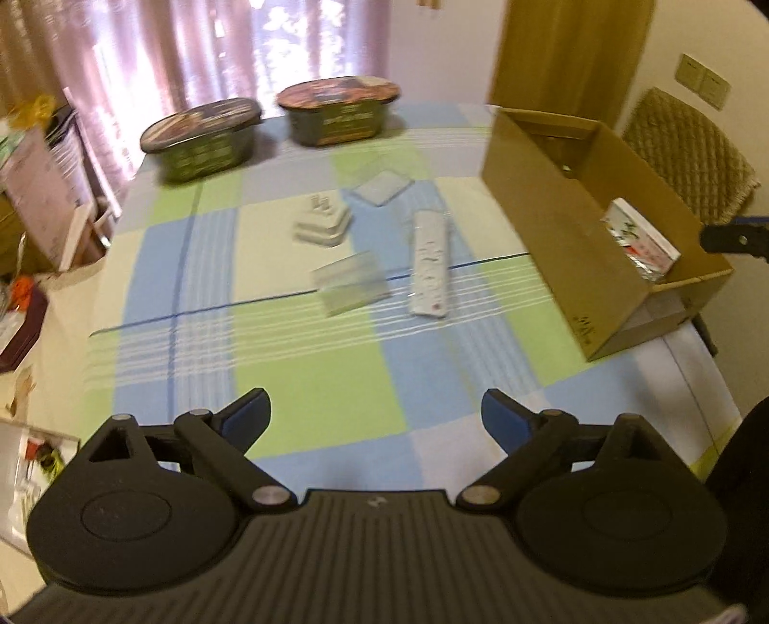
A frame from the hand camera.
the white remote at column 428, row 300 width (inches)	1.6
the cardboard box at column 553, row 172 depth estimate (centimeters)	34.3
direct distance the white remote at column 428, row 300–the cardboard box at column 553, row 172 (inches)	8.0
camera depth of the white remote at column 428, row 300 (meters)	0.378
